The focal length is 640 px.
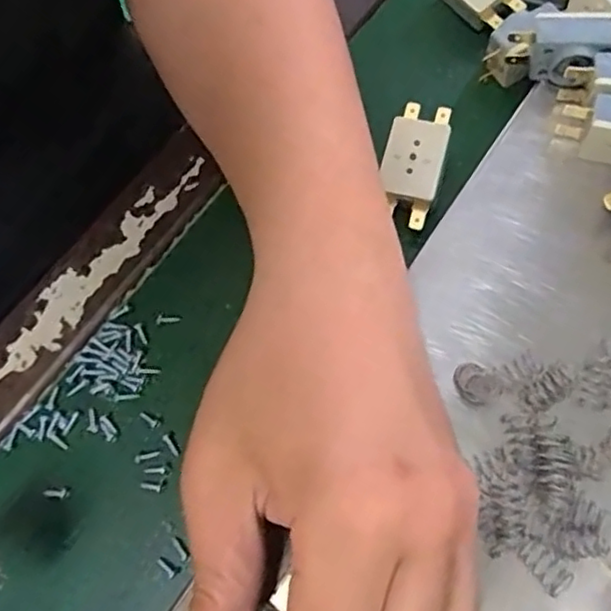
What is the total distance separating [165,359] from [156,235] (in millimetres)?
58

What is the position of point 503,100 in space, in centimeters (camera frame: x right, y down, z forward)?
(9.9, -10.3, 30.2)

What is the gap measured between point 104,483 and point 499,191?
200 millimetres

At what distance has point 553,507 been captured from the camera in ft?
0.718

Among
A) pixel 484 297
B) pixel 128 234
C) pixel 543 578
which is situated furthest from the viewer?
pixel 128 234

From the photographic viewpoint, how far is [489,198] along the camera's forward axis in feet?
0.872

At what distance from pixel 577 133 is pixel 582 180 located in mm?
21

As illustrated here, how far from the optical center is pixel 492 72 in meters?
0.301

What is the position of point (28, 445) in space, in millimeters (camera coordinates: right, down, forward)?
(-110, 55, 287)

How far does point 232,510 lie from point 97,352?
0.127m

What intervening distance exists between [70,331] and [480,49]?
0.796ft

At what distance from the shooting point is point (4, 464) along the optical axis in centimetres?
28.6

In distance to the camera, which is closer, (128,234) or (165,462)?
(165,462)

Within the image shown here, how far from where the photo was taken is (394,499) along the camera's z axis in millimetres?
163

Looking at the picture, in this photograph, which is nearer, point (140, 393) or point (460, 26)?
point (140, 393)

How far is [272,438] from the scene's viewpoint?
185mm

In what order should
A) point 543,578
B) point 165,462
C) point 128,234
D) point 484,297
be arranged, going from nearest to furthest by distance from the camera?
point 543,578
point 484,297
point 165,462
point 128,234

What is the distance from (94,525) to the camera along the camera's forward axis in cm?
27.3

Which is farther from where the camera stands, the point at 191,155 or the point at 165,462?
the point at 191,155

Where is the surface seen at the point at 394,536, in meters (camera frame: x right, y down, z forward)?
(0.022, 0.055, 0.162)

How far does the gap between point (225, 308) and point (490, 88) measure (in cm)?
16.8

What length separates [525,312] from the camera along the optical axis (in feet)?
0.805

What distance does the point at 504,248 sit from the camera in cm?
25.6
